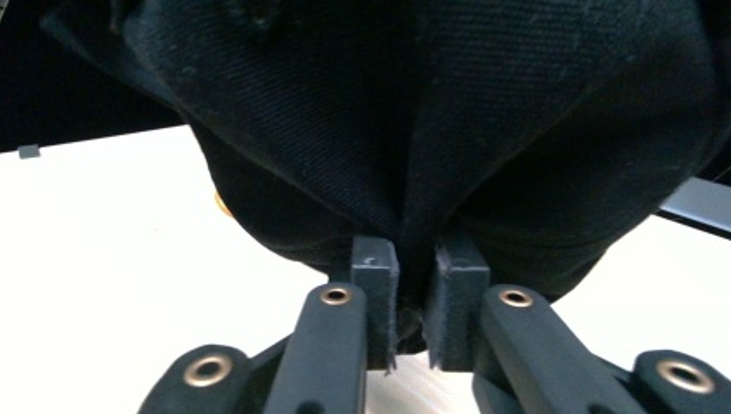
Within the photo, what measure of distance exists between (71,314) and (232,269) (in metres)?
0.111

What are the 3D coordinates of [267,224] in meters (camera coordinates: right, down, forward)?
(-0.029, 0.005, 0.111)

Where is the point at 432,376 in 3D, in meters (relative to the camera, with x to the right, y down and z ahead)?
(0.041, 0.105, 0.232)

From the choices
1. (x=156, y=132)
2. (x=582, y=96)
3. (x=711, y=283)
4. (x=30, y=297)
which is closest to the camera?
(x=582, y=96)

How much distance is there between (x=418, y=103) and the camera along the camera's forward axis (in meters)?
0.069

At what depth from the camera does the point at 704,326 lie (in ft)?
0.917

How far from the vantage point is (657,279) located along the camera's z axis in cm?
32.6

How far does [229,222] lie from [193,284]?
9.3 cm

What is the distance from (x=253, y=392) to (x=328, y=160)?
0.148 feet

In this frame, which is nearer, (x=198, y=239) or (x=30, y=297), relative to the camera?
(x=30, y=297)

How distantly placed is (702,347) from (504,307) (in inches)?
11.70

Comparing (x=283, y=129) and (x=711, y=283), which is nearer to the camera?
(x=283, y=129)

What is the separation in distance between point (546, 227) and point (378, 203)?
0.140 ft

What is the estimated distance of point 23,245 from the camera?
0.328 meters

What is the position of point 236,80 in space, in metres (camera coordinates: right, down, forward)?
(-0.024, -0.023, 0.069)

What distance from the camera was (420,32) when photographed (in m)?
0.061

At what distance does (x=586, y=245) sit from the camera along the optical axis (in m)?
0.096

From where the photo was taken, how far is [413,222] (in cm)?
8.1

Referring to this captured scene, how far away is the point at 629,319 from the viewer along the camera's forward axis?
282 mm

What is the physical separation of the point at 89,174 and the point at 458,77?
1.735ft

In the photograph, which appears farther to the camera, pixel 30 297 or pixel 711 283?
pixel 711 283

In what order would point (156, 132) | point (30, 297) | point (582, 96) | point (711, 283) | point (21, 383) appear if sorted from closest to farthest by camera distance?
point (582, 96) < point (21, 383) < point (30, 297) < point (711, 283) < point (156, 132)

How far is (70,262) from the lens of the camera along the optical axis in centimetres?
30.9
